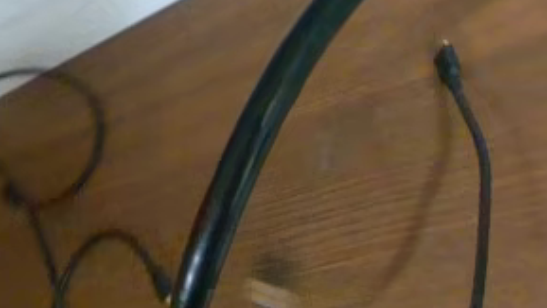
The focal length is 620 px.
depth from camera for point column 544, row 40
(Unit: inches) 14.9 in
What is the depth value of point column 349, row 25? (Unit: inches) 17.5 in
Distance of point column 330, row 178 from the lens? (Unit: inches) 16.7 in
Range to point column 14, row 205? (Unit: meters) 0.587 m
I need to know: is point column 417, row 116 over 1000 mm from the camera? No
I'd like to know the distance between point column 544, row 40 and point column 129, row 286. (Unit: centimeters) 34.2 cm
